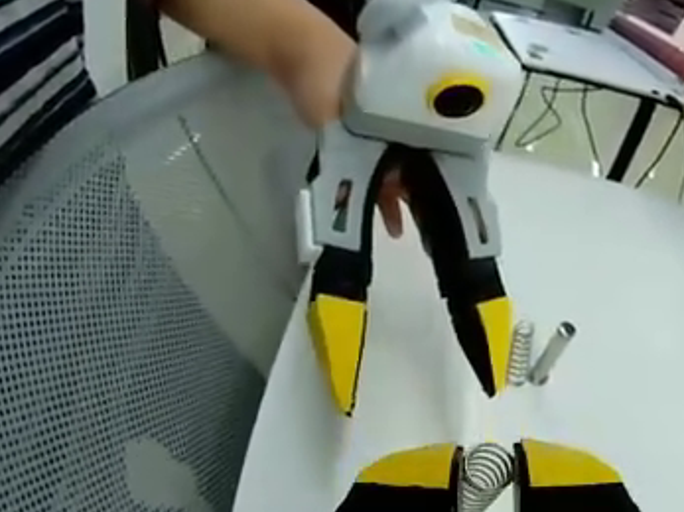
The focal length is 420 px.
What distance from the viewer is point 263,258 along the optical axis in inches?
13.24

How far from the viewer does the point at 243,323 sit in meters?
0.306

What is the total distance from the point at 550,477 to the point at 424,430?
0.170 metres

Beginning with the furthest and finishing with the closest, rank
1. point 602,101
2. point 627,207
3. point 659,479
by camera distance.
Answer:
point 602,101
point 627,207
point 659,479

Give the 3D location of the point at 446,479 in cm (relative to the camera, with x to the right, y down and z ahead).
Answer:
(2.1, 5.2, 8.4)

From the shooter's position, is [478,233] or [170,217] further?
[170,217]

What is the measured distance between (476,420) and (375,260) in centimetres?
15.9

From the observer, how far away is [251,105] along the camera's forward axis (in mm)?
320

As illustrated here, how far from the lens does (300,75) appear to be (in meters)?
0.226

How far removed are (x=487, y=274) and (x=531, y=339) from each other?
0.134m

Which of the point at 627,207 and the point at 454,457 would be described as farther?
the point at 627,207

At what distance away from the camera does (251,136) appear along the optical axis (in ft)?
1.065

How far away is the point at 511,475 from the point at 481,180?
14.9cm

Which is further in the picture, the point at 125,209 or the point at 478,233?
the point at 125,209

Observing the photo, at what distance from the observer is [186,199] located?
0.271 m

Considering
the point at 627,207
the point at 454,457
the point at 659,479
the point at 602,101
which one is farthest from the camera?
the point at 602,101

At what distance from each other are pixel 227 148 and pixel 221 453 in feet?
0.700

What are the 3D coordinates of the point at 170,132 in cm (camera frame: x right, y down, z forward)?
(-11.9, -7.9, 25.4)

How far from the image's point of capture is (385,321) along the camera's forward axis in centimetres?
30.2

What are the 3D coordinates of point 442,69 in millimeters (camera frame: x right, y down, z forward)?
(36, -75, 153)

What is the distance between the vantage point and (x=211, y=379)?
10.60 inches

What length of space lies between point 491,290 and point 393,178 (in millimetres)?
88

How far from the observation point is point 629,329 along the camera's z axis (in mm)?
293
